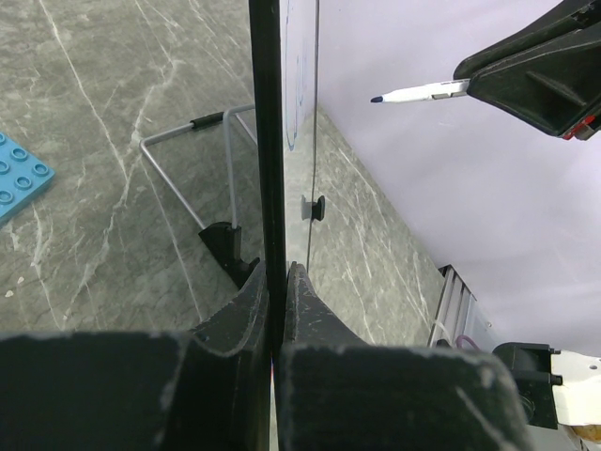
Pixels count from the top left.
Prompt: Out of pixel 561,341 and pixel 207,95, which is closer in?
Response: pixel 207,95

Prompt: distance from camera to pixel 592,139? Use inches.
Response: 20.5 inches

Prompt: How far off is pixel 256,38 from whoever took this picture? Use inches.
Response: 2.9 inches

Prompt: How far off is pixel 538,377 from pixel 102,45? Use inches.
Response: 22.4 inches

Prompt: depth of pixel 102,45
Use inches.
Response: 14.6 inches

